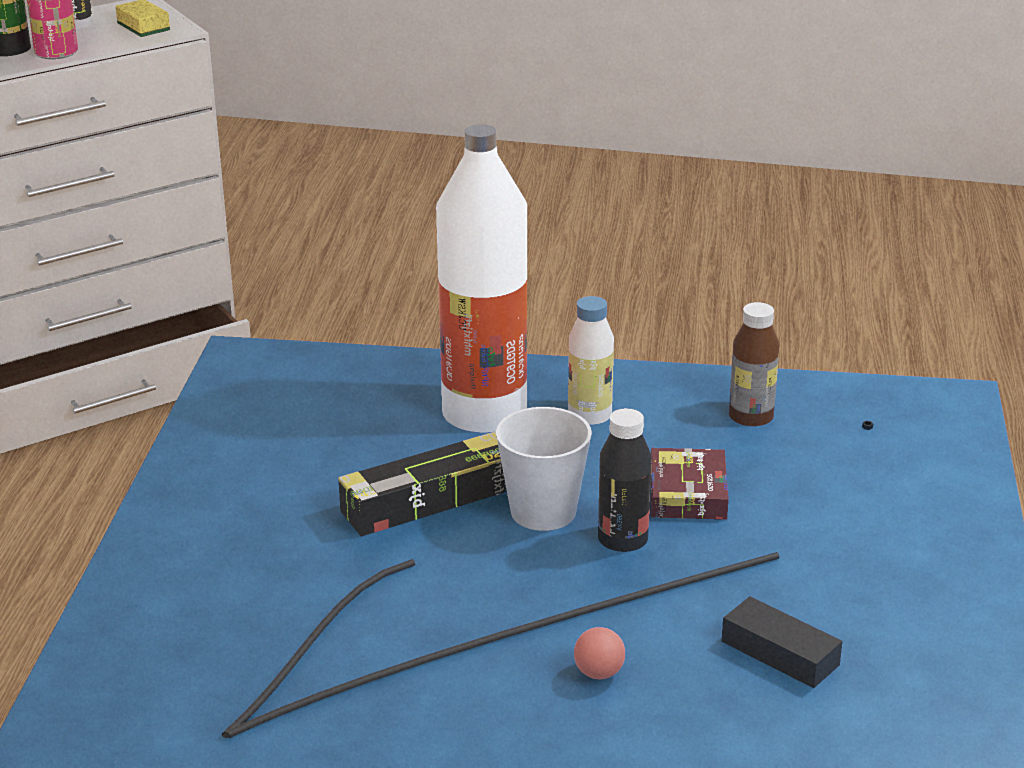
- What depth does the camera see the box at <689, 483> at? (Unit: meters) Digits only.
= 1.76
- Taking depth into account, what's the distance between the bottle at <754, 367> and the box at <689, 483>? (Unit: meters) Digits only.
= 0.16
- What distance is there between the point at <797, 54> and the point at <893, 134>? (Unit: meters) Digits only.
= 0.29
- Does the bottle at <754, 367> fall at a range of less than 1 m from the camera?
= Nope
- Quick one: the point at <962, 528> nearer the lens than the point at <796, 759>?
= Nope
